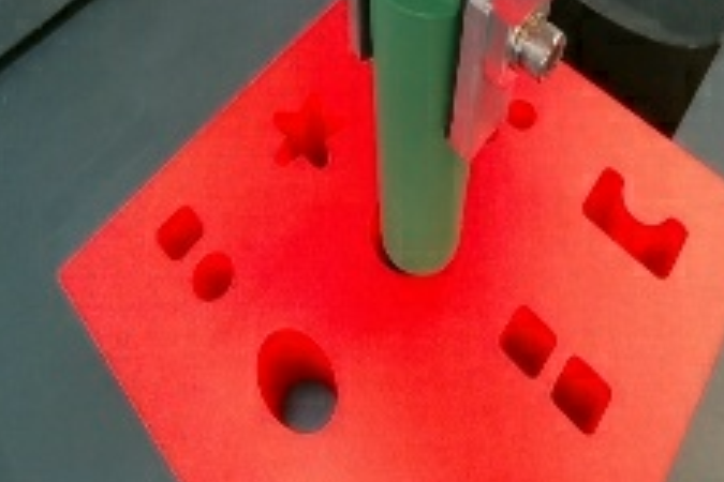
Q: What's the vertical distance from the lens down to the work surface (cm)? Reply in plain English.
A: It's 24.6 cm up.
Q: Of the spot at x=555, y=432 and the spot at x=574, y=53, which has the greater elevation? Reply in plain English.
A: The spot at x=555, y=432 is higher.
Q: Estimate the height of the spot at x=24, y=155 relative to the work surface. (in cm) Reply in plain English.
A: It's 0.0 cm up.
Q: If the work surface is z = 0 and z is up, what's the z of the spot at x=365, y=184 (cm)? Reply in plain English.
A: It's 4.9 cm up.
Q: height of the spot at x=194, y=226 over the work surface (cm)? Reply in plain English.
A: It's 3.9 cm up.
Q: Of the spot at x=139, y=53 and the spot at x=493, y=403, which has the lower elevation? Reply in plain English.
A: It's the spot at x=139, y=53.
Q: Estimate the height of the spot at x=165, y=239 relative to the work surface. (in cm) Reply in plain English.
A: It's 4.4 cm up.
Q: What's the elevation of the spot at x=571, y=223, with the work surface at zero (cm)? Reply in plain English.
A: It's 4.9 cm up.
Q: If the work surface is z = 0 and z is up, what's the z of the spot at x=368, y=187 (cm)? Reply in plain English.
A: Its height is 4.9 cm.
